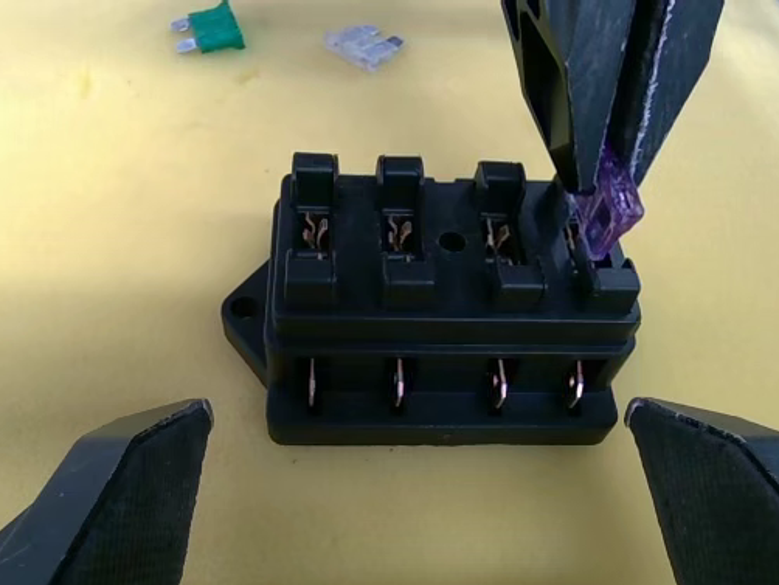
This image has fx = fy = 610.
(1) Longest side of the black fuse box — how long? (in millimeters) Format: JSON
Solution: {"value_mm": 78}
(2) What would you say the width of the black fuse box is? (in millimeters) Format: JSON
Solution: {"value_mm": 50}
(3) The tiny purple fuse at (605, 213) and the green fuse at (213, 27): which one is nearer to the camera? Format: JSON
Solution: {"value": "tiny purple fuse"}
